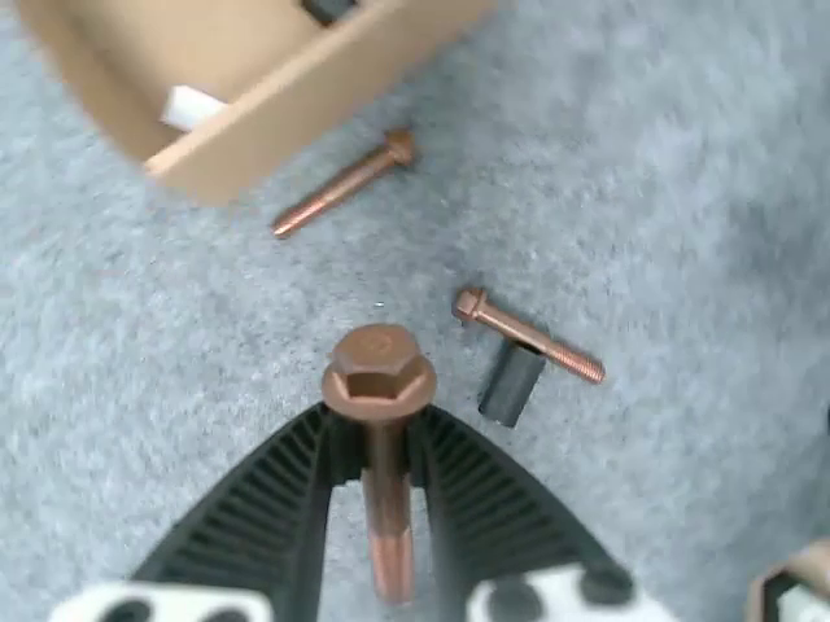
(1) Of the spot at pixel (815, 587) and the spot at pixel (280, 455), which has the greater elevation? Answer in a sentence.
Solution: The spot at pixel (280, 455) is higher.
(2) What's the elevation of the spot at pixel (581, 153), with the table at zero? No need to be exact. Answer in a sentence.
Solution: Its height is 0 inches.
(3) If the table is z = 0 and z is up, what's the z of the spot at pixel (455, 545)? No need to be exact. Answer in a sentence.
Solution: Its height is 7 inches.
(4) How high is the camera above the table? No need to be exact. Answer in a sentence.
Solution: The camera is at 11 inches.
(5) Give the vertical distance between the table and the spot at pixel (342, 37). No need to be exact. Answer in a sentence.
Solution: Its height is 3 inches.
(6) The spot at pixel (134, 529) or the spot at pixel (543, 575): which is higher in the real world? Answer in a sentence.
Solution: It's the spot at pixel (543, 575).
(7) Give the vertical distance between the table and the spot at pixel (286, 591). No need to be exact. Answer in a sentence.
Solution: It's 8 inches up.
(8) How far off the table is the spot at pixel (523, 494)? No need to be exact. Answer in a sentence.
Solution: Its height is 7 inches.
